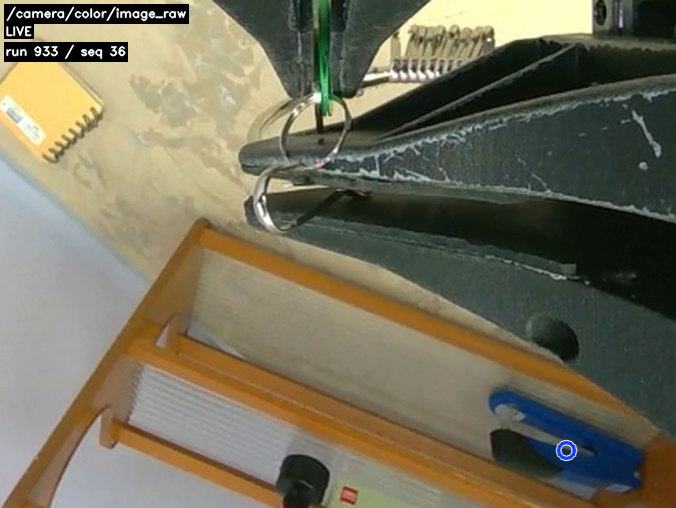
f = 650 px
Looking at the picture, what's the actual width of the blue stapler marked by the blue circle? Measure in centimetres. approx. 6.3cm
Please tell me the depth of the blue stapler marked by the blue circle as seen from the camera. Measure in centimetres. approx. 60.7cm
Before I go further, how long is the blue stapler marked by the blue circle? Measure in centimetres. approx. 14.1cm
